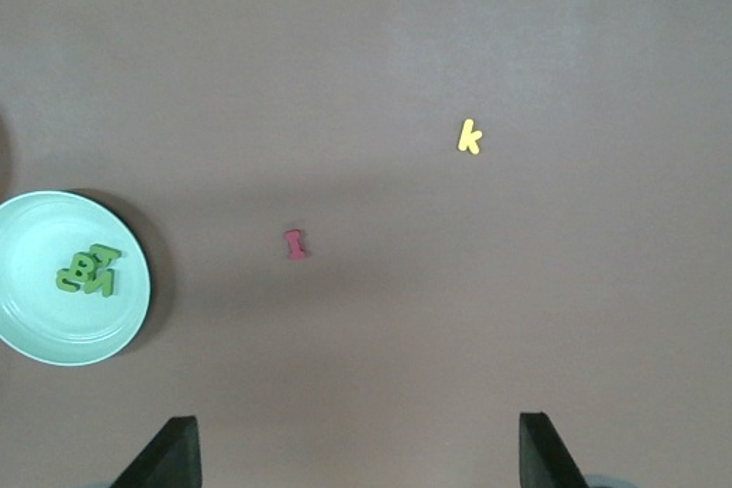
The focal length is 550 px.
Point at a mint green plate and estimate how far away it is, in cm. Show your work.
Pixel: (30, 239)
Edge pixels: (59, 191), (59, 364)
Apparent span = 364 - 191 = 173 px
True span ~ 19.6 cm
Depth = focal length * true span / apparent span = 550 * 19.6 / 173 = 62.3 cm
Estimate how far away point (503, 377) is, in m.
0.628
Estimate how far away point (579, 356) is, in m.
0.622
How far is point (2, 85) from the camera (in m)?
0.572
